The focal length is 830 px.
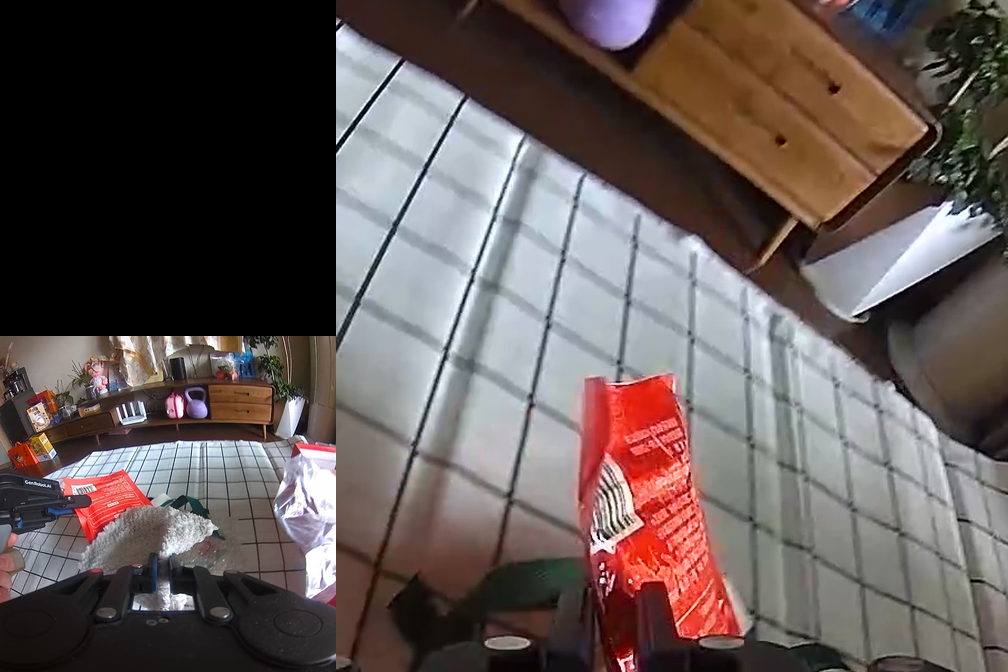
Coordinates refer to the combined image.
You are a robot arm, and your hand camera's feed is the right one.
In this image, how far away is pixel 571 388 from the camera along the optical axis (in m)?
0.33

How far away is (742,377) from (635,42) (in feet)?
3.90

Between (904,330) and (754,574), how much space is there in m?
1.71

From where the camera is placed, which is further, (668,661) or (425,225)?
(425,225)

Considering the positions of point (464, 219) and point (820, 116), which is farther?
point (820, 116)

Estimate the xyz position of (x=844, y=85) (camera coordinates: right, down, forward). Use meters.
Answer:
(0.320, -0.462, 1.465)

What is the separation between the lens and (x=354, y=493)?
0.23 metres

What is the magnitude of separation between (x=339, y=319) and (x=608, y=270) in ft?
0.51

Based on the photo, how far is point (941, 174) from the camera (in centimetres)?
153.9

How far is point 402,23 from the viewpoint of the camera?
54.88 inches

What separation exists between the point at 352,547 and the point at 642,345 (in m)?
0.19

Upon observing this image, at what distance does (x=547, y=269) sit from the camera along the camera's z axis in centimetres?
36.9

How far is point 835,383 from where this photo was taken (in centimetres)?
49.3

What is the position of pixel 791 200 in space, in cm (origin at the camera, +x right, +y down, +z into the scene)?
(23.7, -27.1, 162.8)

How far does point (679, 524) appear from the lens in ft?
0.49

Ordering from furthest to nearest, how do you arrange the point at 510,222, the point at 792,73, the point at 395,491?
the point at 792,73, the point at 510,222, the point at 395,491

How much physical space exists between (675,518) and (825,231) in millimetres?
1564

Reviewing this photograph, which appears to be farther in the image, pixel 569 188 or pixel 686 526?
pixel 569 188

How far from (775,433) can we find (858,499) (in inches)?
2.52

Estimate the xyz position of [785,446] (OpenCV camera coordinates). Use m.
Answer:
(0.057, 0.055, 0.414)

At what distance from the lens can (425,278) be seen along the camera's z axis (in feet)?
1.03

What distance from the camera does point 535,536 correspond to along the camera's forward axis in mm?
273

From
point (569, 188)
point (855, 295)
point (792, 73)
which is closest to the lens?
point (569, 188)
